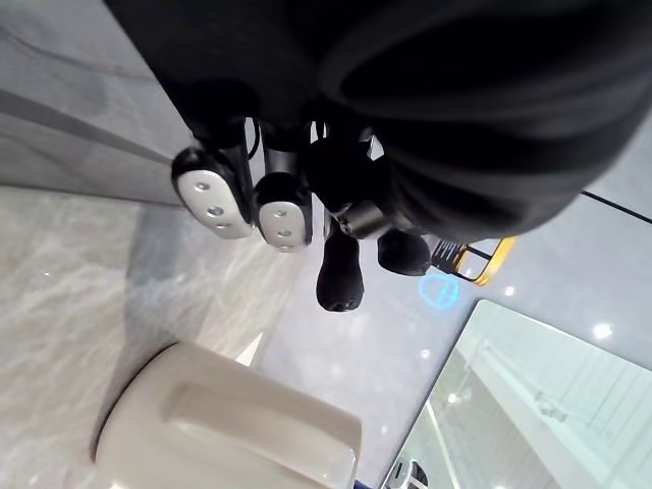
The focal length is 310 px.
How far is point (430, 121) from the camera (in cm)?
5.1
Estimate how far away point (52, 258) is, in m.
0.082
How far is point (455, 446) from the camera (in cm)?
52.8
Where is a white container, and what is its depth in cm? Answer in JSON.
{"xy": [198, 423], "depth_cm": 14.6}
